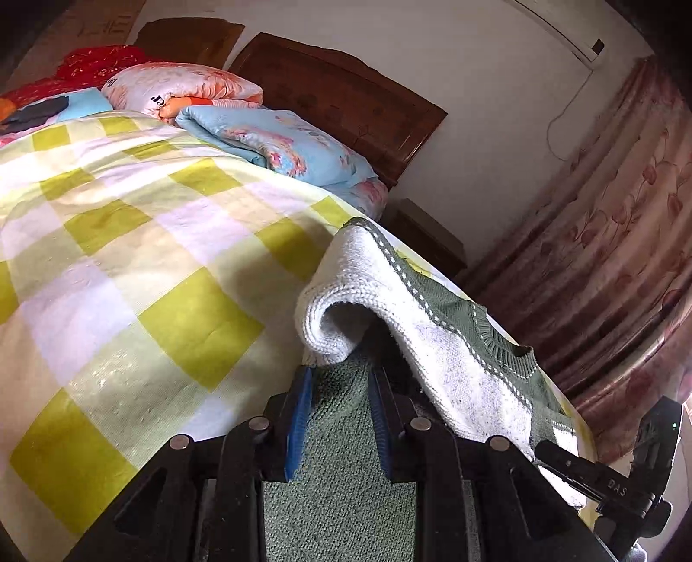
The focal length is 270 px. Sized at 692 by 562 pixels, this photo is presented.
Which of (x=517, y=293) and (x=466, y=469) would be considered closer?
(x=466, y=469)

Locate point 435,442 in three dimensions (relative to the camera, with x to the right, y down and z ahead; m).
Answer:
(0.028, 0.041, 0.067)

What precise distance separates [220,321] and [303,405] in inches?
3.07

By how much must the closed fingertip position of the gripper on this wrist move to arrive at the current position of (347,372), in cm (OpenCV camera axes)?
(0.4, 0.5, 1.4)

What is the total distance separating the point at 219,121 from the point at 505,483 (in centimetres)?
90.0

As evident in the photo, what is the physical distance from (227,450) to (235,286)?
0.117 metres

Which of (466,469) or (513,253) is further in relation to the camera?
(513,253)

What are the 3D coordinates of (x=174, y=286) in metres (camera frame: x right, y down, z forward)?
(-0.095, -0.009, 0.131)

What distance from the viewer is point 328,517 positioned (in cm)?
9.2

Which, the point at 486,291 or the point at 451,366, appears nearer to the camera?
the point at 451,366

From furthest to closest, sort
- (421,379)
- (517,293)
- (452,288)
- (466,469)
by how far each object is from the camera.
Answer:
(517,293) > (452,288) > (421,379) > (466,469)

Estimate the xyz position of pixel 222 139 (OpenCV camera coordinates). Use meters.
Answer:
(-0.325, -0.448, 0.581)

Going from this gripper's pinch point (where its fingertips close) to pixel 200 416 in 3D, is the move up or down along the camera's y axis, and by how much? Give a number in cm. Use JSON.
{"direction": "down", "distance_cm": 1.9}

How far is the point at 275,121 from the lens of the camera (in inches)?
32.19

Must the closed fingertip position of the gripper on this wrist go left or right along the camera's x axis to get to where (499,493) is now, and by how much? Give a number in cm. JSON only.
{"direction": "right", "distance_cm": 4.1}

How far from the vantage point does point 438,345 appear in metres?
0.199

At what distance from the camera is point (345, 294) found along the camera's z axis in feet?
0.400

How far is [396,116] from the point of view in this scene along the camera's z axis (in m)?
1.236

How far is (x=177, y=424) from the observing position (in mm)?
95

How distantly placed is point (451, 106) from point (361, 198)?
3.065ft

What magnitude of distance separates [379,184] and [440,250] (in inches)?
19.21

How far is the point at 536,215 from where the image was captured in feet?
3.708

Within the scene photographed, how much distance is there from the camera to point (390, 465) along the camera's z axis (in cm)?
6.7

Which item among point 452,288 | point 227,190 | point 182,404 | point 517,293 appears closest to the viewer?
point 182,404

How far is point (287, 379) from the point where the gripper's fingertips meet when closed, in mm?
34

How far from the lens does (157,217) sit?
0.492ft

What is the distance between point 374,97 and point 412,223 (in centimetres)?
81.5
